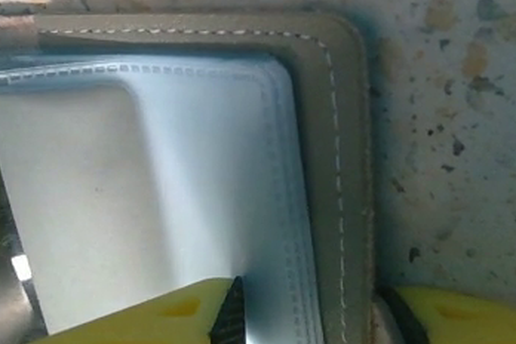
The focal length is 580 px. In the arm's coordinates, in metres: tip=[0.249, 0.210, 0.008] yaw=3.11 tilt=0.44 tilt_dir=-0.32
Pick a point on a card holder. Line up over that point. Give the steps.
Card holder: pixel (344, 175)
Going straight down, the gripper lands at: (317, 307)
Offset right in the picture ≈ 0.005 m
Offset up in the picture ≈ 0.025 m
Picture right, in the arm's axes = (cos(yaw), sin(yaw)) = (cos(3.11), sin(3.11)) = (-1.000, 0.032)
Picture up, in the arm's axes = (-sin(yaw), cos(yaw)) = (-0.032, -1.000)
Move = offset right × picture right + offset up × picture up = 0.005 × (-1.000, 0.032) + 0.025 × (-0.032, -1.000) = (-0.006, -0.025) m
Goal = tip + move = (0.249, 0.210) + (-0.006, -0.025) = (0.243, 0.185) m
Length of the move = √((-0.006)² + (-0.025)²) = 0.026 m
Lined up before the move (within 0.02 m)? 0.026 ≥ 0.02, so no
